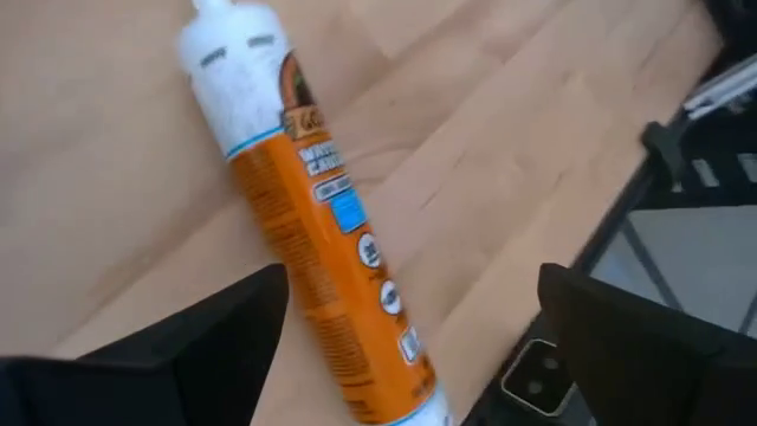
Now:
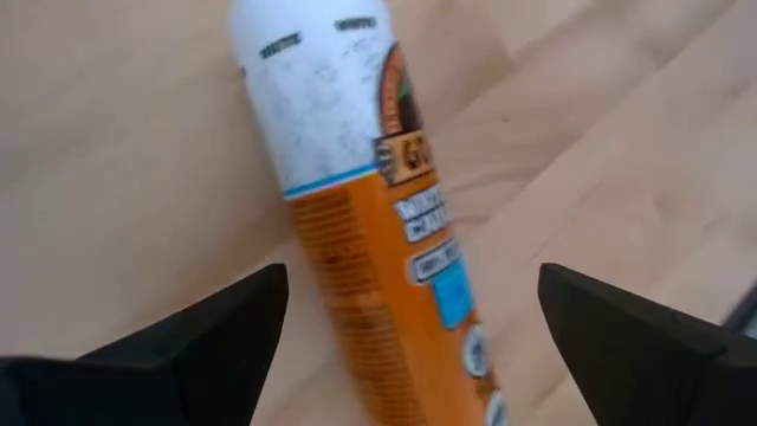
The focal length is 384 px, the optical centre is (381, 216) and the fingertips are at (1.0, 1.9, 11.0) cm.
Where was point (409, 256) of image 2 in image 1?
[312, 185]
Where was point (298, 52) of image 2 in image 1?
[224, 62]
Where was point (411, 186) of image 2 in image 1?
[308, 140]
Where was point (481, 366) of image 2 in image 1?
[375, 261]
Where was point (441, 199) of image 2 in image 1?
[334, 150]
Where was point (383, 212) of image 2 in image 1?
[290, 157]
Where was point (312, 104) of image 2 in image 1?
[237, 93]
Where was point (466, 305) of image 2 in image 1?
[359, 219]
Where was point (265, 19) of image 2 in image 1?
[201, 43]
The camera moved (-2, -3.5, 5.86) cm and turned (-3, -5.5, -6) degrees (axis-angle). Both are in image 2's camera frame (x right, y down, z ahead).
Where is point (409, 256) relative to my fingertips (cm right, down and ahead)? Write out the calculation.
Match in image 1: (312, 185)
Lens distortion: small
With the camera's turn undone = (312, 185) rotated by (3, 5.5, 6) degrees = (354, 160)
Shift in y = 160 - 256 = -96 px
Pixels from centre = 160 - 216 = -56 px
Depth = (focal length * move down - pixels from centre * move ahead) / shift = (384 * (-3.5) - (-56) * 5.86) / (-96) = (-1344 - (-328.16)) / (-96) = -1015.84 / (-96) = 10.6 cm
Right of the camera = (x - centre x) * depth / focal length = (409 - 381) * 10.6 / 384 = 0.8 cm
Down from the camera = (y - centre y) * depth / focal length = (256 - 216) * 10.6 / 384 = 1.1 cm
Offset = (right, down, depth) - fingertips = (0.8, 1.1, 10.6) - (1.0, 1.9, 11.0) = (-0.2, -0.8, -0.4) cm
Would the fingertips close on that exact spot? yes
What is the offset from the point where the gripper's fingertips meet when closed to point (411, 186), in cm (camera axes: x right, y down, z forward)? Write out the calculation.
Match in image 1: (308, 140)
Lens distortion: small
With the camera's turn undone = (308, 140) rotated by (3, 5.5, 6) degrees = (354, 115)
Shift in y = 115 - 186 = -71 px
Pixels from centre = 115 - 216 = -101 px
Depth = (focal length * move down - pixels from centre * move ahead) / shift = (384 * (-3.5) - (-101) * 5.86) / (-71) = (-1344 - (-591.86)) / (-71) = -752.14 / (-71) = 10.6 cm
Right of the camera = (x - centre x) * depth / focal length = (411 - 381) * 10.6 / 384 = 0.8 cm
Down from the camera = (y - centre y) * depth / focal length = (186 - 216) * 10.6 / 384 = -0.8 cm
Offset = (right, down, depth) - fingertips = (0.8, -0.8, 10.6) - (1.0, 1.9, 11.0) = (-0.2, -2.7, -0.4) cm
Would the fingertips close on that exact spot? no
